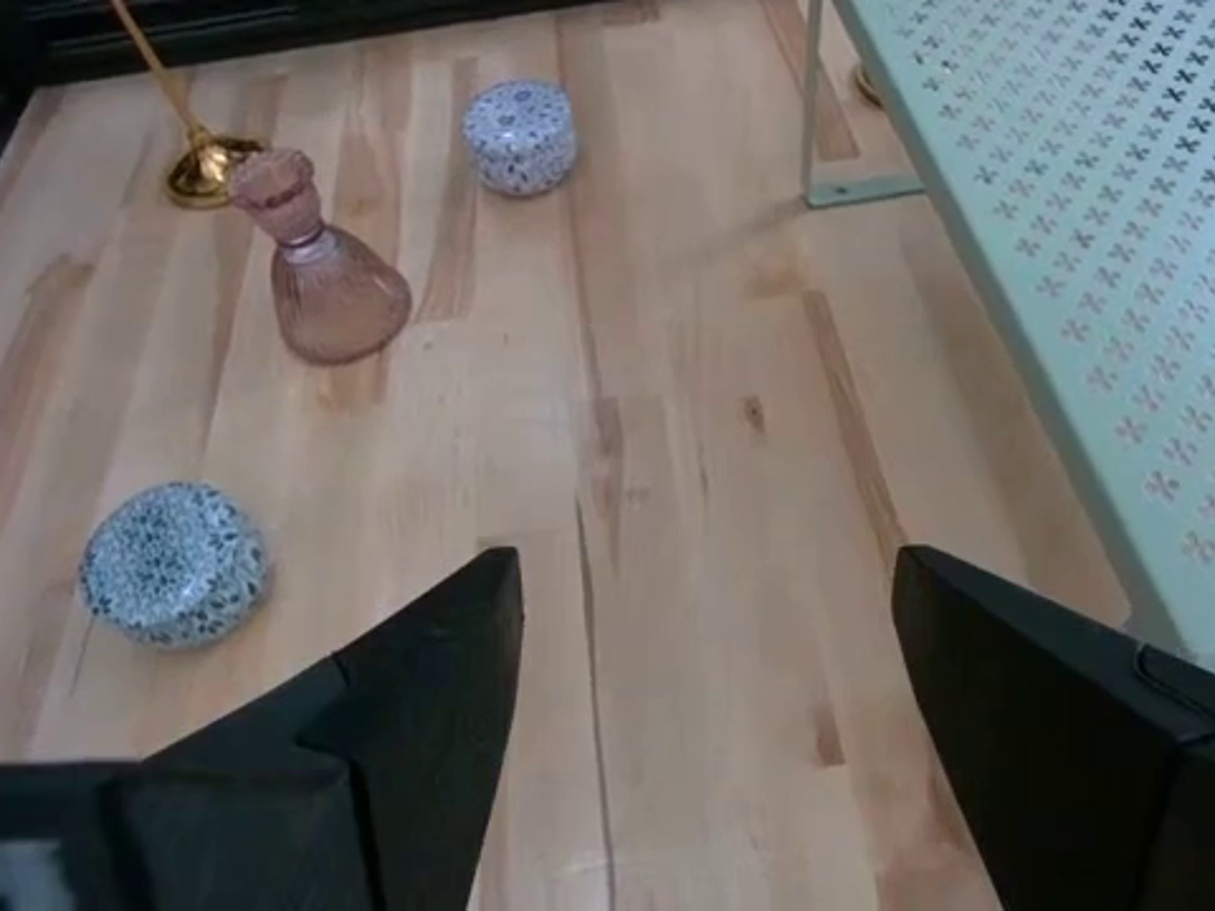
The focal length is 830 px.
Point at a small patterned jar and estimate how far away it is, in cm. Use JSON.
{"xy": [520, 115], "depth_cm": 44.5}
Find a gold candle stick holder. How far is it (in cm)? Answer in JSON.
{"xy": [193, 178], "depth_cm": 50.1}
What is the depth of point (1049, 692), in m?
0.073
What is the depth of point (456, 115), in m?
0.519
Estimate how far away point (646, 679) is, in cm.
31.2
